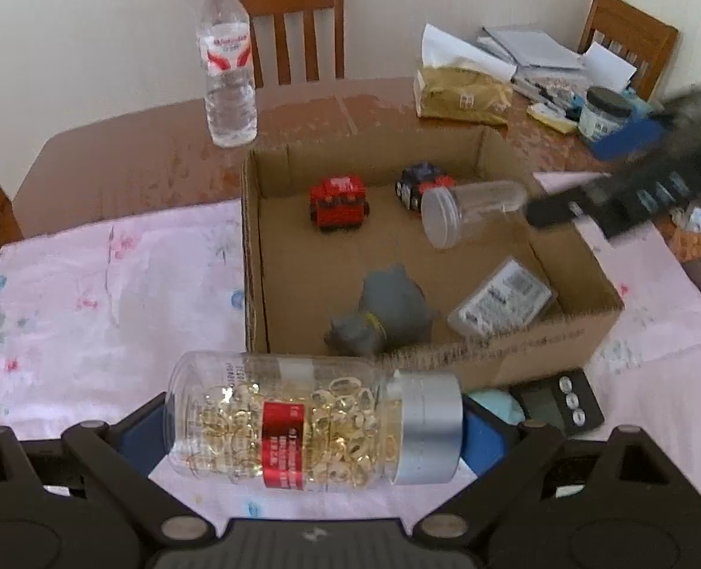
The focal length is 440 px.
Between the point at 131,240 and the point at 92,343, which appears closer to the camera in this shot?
the point at 92,343

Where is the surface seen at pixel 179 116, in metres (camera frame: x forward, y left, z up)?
(0.583, 0.248, 0.250)

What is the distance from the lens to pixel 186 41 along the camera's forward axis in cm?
107.8

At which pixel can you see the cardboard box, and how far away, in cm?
(527,352), 26.5 cm

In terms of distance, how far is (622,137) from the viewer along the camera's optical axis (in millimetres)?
239

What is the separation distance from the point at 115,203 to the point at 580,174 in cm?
56.6

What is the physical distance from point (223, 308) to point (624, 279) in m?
0.382

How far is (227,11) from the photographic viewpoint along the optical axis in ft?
1.325

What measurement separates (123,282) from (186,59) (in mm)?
1042

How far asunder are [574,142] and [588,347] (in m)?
0.396

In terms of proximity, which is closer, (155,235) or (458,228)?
(458,228)

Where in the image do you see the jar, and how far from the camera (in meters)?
[467,213], 0.361 meters

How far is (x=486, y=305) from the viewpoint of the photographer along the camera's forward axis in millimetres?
325

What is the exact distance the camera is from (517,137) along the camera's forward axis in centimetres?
55.2

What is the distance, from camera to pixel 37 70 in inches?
38.17

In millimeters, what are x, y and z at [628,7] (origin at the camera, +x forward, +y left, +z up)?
(996, -914, 883)

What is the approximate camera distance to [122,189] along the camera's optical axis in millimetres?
467

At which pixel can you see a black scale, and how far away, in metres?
(556, 399), 0.292 metres

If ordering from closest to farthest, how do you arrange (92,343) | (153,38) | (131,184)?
(92,343), (131,184), (153,38)

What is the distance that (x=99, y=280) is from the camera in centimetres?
36.5
